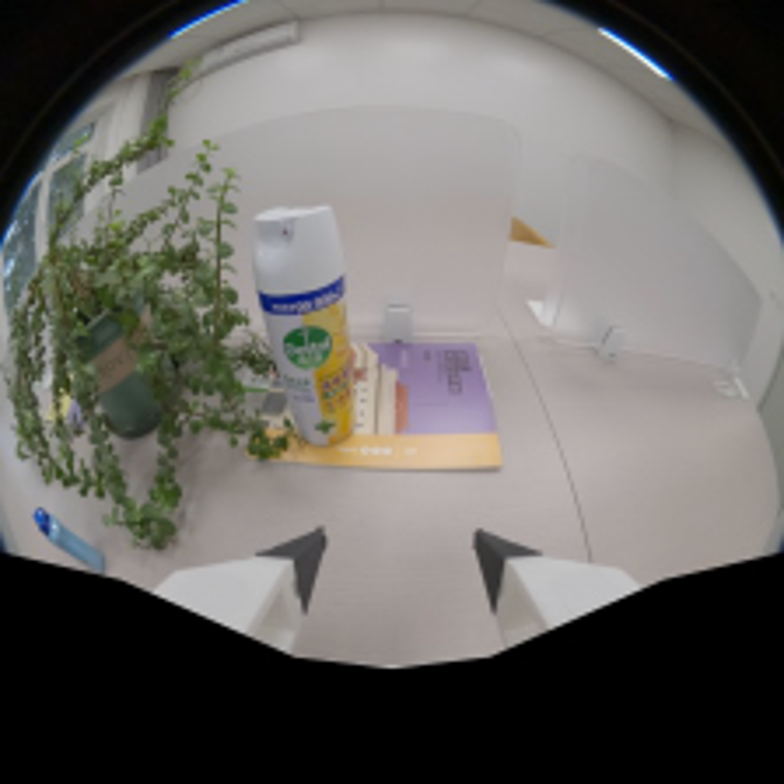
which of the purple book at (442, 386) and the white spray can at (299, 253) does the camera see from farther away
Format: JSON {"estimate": "purple book"}
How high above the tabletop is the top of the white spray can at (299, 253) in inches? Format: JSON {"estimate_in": 8.4}
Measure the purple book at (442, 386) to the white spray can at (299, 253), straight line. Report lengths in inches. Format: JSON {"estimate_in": 8.9}
